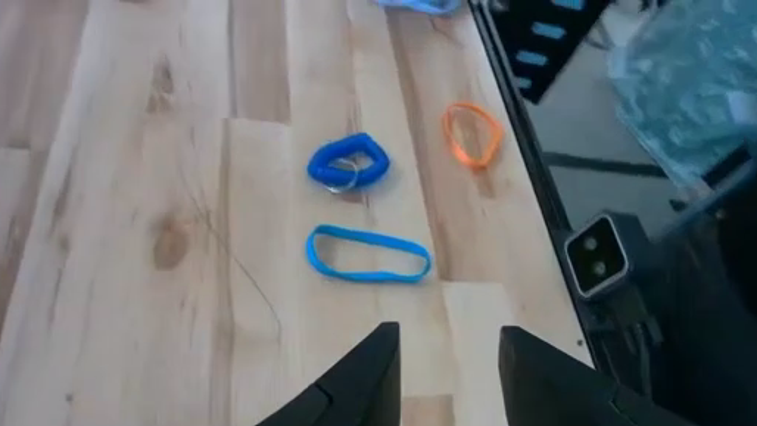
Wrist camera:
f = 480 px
1. End effector frame, image vertical: up or down toward the coil at column 348, row 161? Answer in JSON.
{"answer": "up"}
2. Estimate the camera's range to the coil at column 348, row 161. Give it in inches. Answer in JSON.
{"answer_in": 12.7}
3. Can you see if the coil at column 348, row 161 is left of the fingertips? Answer in JSON.
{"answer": true}
